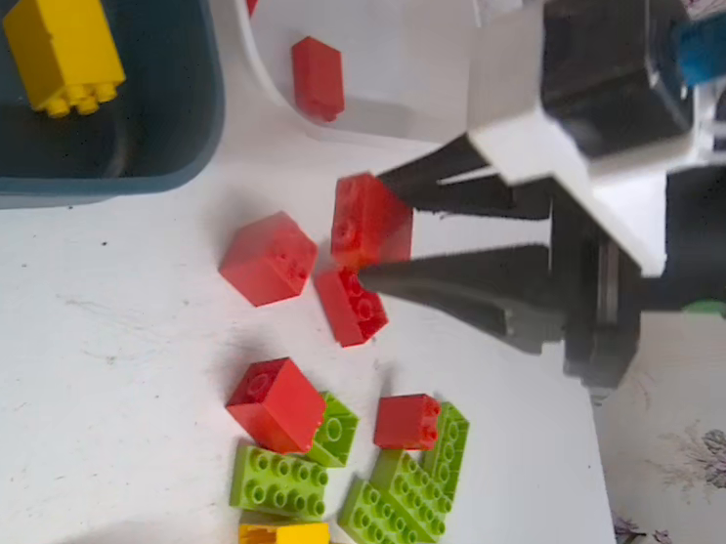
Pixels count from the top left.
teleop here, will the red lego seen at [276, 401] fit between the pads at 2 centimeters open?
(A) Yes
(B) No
(B)

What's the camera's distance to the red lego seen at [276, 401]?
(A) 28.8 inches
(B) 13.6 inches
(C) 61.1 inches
(B)

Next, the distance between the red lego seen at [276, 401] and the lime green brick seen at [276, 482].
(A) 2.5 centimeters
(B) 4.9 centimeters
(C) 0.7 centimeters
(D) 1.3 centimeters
(B)

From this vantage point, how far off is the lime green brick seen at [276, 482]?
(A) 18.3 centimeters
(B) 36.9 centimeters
(B)

